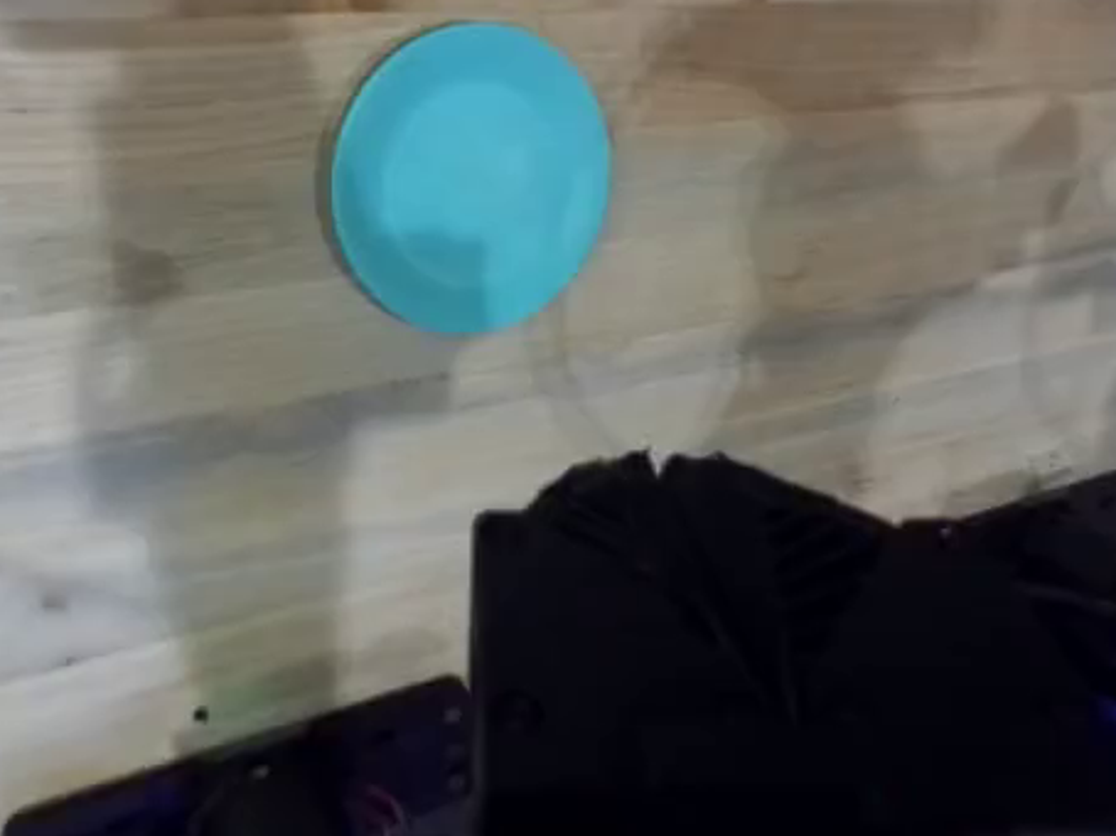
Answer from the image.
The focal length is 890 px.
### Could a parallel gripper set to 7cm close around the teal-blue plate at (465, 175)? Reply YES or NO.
NO

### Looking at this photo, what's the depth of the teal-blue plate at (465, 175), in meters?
0.342m or so.

